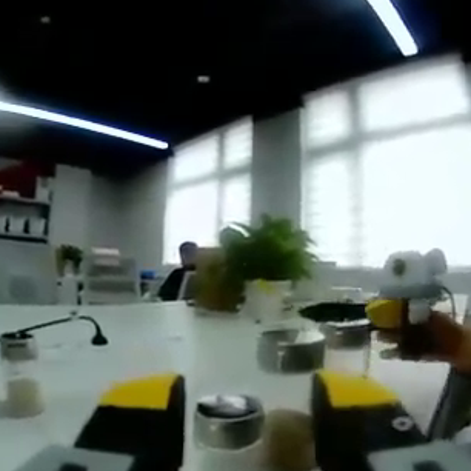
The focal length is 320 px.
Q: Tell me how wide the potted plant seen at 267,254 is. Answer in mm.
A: 324 millimeters
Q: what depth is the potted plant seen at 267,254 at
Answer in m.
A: 1.155 meters
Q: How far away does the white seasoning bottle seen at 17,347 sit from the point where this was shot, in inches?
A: 10.1 inches
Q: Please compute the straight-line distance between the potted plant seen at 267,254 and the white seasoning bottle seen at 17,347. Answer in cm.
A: 94.9 centimeters
